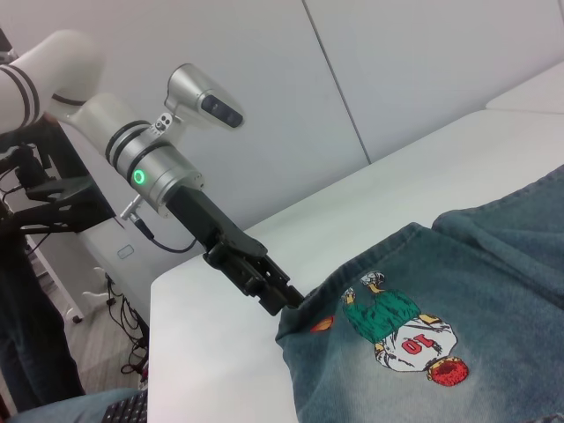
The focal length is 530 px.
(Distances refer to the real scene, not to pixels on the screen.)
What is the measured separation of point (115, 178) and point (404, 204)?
429 mm

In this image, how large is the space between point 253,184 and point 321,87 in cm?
18.4

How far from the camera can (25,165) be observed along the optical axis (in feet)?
5.388

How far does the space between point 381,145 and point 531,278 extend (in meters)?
0.507

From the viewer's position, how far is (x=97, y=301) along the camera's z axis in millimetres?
2416

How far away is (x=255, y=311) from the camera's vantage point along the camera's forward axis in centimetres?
57.9

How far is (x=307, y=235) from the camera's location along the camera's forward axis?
0.706 metres

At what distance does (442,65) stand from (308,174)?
27.5cm

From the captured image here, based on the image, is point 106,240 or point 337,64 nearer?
point 337,64

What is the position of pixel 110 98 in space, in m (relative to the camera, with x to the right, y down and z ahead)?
(-0.181, -0.118, 0.553)

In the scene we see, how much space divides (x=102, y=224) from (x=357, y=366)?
43.71 inches

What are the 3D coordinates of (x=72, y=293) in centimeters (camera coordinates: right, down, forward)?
(-93.2, 35.3, 234.2)

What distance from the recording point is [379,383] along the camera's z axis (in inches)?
15.12

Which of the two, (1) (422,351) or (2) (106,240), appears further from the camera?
(2) (106,240)

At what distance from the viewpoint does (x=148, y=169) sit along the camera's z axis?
0.509m

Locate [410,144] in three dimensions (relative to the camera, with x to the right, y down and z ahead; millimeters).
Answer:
(203, -113, 882)

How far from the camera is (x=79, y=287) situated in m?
2.373

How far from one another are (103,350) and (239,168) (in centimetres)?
146.9

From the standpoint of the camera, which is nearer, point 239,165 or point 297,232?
point 297,232

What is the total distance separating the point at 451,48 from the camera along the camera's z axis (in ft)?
2.801

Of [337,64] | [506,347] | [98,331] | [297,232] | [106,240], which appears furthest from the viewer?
[98,331]

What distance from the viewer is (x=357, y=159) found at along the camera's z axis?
2.861 ft

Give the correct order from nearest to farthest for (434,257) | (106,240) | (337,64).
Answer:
(434,257)
(337,64)
(106,240)
